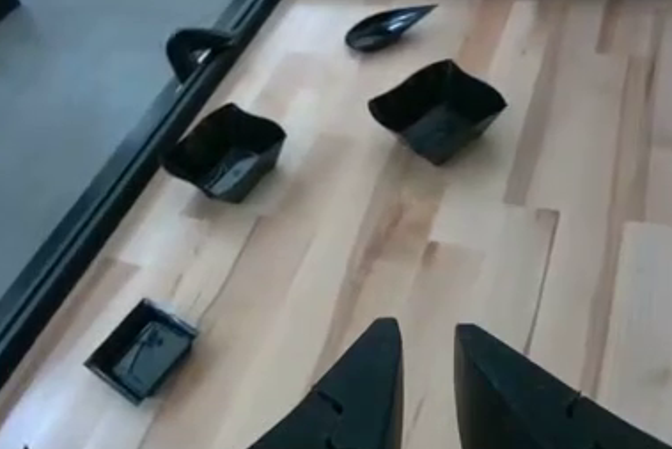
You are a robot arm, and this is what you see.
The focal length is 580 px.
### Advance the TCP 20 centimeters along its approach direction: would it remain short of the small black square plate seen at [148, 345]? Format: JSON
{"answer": true}

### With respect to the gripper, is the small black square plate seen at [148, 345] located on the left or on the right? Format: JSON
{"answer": "left"}

